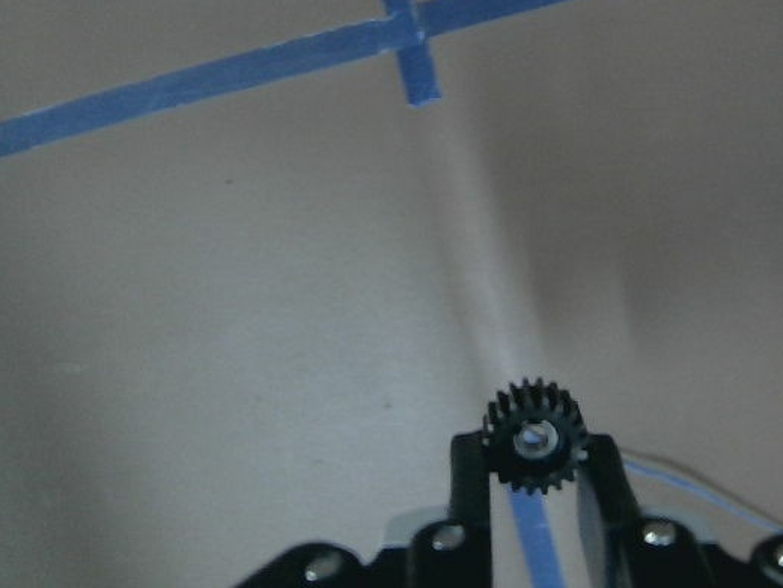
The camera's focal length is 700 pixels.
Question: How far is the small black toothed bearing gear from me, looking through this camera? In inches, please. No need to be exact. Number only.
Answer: 6

